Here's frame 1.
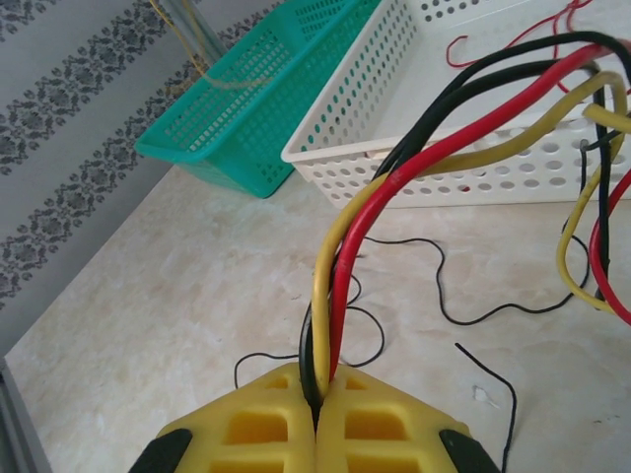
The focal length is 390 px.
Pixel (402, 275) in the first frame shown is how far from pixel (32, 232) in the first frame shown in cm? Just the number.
66.1
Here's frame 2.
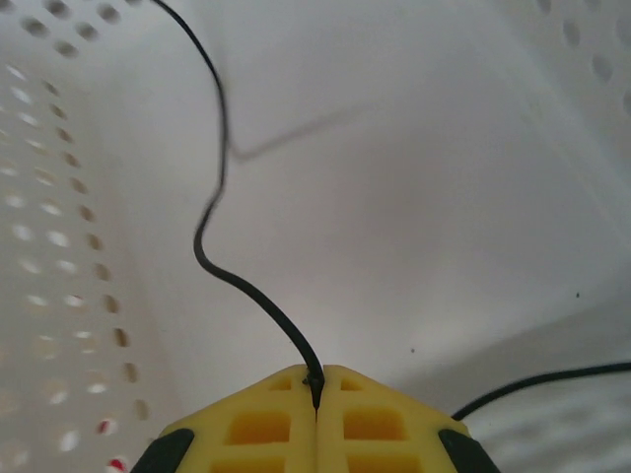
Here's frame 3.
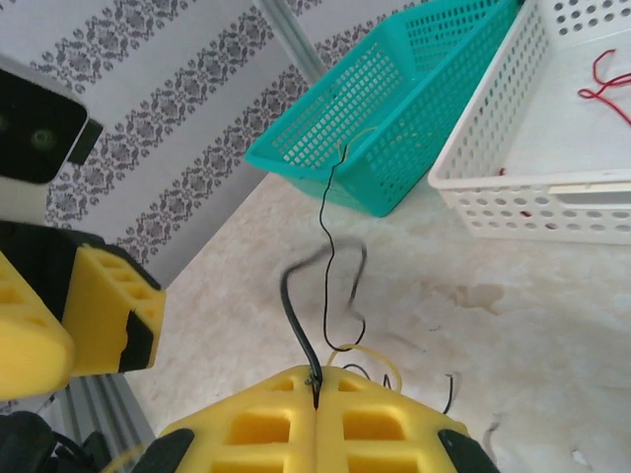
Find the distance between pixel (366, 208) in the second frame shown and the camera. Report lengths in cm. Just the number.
15.2
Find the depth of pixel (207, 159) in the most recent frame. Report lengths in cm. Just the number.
75.5
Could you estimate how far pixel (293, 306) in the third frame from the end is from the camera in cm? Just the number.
33.0
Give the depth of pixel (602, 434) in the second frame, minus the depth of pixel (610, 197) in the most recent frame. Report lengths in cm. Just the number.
-12.4
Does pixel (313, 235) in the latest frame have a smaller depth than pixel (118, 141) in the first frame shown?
yes
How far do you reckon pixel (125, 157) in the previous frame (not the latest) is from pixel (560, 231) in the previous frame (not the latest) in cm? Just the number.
19.4
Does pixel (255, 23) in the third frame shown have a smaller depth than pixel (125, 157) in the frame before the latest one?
no
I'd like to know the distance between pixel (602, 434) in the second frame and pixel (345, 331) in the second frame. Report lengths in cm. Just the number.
8.5
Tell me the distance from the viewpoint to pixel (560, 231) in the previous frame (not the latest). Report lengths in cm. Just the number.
12.9
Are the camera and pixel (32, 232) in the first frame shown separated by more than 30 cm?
yes
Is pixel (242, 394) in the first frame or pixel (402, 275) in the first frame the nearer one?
pixel (242, 394) in the first frame
